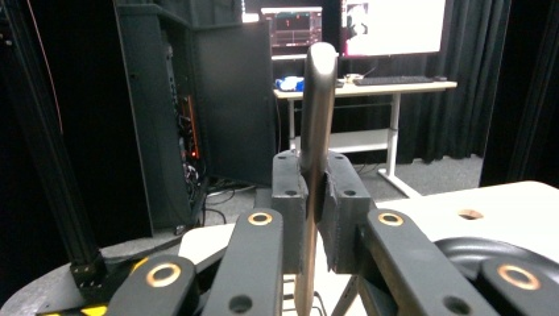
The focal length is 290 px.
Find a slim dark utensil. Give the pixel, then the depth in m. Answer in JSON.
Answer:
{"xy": [318, 112], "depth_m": 0.084}

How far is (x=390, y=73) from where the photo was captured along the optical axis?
1.983m

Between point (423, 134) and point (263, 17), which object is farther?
point (423, 134)

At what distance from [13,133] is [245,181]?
1.168 meters

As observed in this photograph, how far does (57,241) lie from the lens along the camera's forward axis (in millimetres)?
1199

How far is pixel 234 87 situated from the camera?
169.8 centimetres

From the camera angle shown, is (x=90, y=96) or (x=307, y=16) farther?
(x=307, y=16)

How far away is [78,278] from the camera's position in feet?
3.844

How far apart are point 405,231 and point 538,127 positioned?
1.632m

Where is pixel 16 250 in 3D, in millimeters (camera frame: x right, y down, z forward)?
(-1031, 358, 1111)

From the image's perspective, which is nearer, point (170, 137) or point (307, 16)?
point (170, 137)

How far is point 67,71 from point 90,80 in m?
0.075

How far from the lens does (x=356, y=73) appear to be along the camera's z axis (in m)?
1.930

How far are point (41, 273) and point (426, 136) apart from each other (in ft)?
8.341

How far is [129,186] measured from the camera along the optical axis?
1.242m

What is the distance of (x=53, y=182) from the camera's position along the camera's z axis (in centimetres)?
102.6

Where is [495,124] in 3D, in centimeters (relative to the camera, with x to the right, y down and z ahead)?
(100.0, -16.2, 132.5)

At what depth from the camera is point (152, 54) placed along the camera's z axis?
124.5 centimetres
